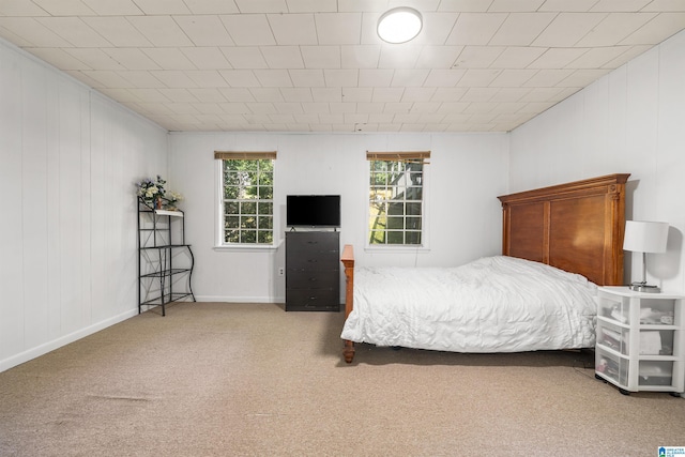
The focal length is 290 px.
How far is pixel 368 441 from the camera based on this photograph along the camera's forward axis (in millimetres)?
1563

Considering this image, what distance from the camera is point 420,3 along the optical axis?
5.92 feet

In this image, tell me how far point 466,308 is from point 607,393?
104cm

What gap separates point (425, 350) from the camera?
2.75m

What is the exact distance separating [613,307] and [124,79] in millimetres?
4646

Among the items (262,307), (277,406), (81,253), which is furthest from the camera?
(262,307)

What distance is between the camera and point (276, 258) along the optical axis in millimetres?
4395

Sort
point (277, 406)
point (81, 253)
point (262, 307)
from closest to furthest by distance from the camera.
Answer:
point (277, 406), point (81, 253), point (262, 307)

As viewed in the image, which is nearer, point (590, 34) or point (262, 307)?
point (590, 34)

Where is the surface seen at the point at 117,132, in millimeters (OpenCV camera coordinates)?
(-2654, -1135, 3420)

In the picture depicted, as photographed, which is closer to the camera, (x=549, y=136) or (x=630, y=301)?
(x=630, y=301)

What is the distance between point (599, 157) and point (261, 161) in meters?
4.09

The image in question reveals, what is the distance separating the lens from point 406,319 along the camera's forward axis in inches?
94.3

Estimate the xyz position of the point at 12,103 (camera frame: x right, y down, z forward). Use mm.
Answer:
(-2625, -996, 2309)

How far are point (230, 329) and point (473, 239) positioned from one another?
351 cm

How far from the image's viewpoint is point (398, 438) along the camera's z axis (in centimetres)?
159

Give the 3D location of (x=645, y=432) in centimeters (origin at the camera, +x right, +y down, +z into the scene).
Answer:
(172, 116, 164)

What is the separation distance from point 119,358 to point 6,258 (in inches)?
45.1

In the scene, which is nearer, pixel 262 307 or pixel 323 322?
pixel 323 322

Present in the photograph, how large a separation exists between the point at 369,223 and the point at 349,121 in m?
1.49

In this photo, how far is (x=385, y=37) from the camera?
2.02 metres

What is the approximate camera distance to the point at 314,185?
171 inches

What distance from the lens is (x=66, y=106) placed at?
2.78 metres
